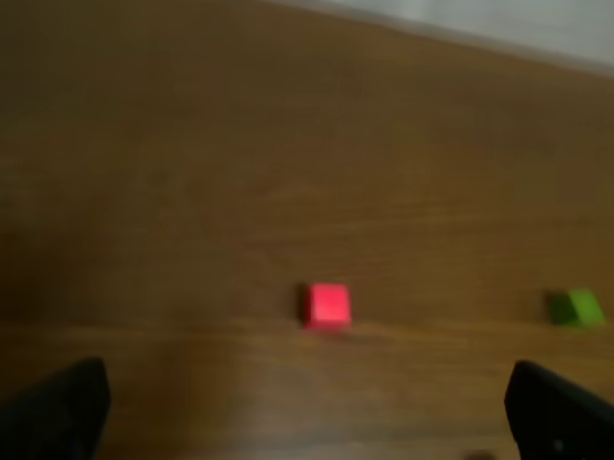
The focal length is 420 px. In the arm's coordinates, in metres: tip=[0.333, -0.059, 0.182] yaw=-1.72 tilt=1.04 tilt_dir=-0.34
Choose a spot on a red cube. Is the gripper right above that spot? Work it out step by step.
Red cube: pixel (324, 304)
Spot straight below the gripper: (221, 438)
Error right in the image ≈ 0.058 m
Error up in the image ≈ 0.088 m
Image right, in the arm's axes = (cos(yaw), sin(yaw)) = (cos(-1.72), sin(-1.72)) = (-0.149, -0.989)
Image up, in the arm's axes = (-sin(yaw), cos(yaw)) = (0.989, -0.149)
Move = error right * image right + error up * image up = 0.058 * (-0.149, -0.989) + 0.088 * (0.989, -0.149) = (0.078, -0.070) m
Target = tip + move = (0.333, -0.059) + (0.078, -0.070) = (0.411, -0.129) m
Length of the move = sqrt(0.078^2 + (-0.070)^2) = 0.105 m
Lined up (within 0.02 m)? 0.105 >= 0.02, so no
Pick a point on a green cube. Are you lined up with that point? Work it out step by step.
Green cube: pixel (573, 307)
Spot straight below the gripper: (221, 438)
Error right in the image ≈ 0.280 m
Error up in the image ≈ 0.118 m
Image right, in the arm's axes = (cos(yaw), sin(yaw)) = (cos(-1.72), sin(-1.72)) = (-0.149, -0.989)
Image up, in the arm's axes = (-sin(yaw), cos(yaw)) = (0.989, -0.149)
Move = error right * image right + error up * image up = 0.280 * (-0.149, -0.989) + 0.118 * (0.989, -0.149) = (0.075, -0.295) m
Target = tip + move = (0.333, -0.059) + (0.075, -0.295) = (0.408, -0.354) m
Length of the move = sqrt(0.075^2 + (-0.295)^2) = 0.304 m
Lined up (within 0.02 m)? 0.304 >= 0.02, so no
